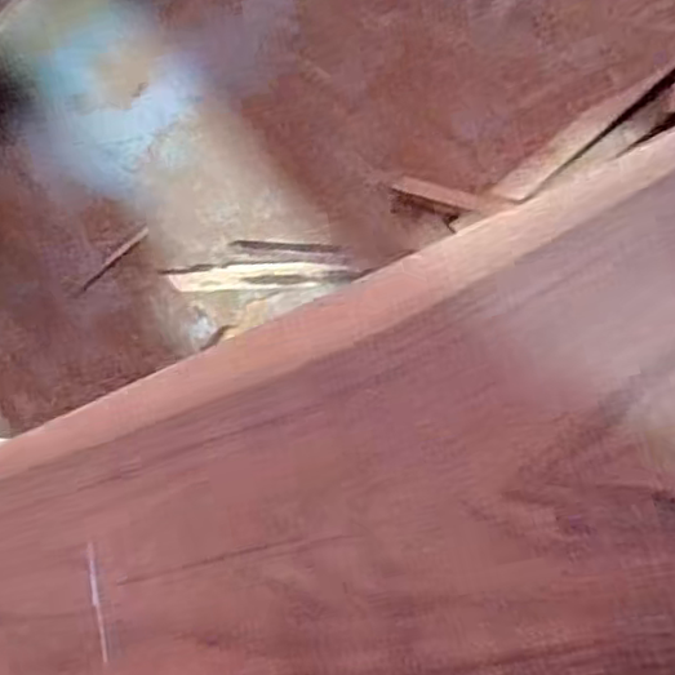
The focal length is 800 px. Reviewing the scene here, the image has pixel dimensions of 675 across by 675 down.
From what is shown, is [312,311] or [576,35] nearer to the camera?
[312,311]

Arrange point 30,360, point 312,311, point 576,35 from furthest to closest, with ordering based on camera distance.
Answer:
point 576,35, point 30,360, point 312,311

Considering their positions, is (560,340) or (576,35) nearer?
(560,340)

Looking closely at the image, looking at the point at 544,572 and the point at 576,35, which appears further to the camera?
the point at 576,35

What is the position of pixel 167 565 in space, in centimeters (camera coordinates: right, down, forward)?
(-10.4, 13.7, 47.7)

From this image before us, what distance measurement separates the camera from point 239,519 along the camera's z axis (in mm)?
466

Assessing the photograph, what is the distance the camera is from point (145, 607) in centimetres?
47.4

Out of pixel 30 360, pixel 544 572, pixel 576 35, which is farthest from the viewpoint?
pixel 576 35

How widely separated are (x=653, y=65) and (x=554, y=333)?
1.231 meters

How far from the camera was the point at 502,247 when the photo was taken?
0.428m

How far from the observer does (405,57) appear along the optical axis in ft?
4.962

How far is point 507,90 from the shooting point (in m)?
1.485

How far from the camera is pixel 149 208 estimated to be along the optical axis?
136.1cm

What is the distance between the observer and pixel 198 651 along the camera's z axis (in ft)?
1.495

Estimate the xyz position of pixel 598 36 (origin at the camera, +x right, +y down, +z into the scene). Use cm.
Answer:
(46.2, -54.0, 148.2)

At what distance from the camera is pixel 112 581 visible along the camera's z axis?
0.483 meters

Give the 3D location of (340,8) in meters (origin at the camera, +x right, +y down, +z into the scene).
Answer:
(0.000, -0.634, 1.544)

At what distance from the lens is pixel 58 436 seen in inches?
20.27

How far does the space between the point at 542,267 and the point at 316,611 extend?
0.216 meters

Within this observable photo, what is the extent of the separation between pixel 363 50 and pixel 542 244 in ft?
3.948

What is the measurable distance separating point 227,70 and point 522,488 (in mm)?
1251

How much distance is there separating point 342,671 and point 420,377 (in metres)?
0.156

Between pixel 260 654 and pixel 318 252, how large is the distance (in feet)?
3.332
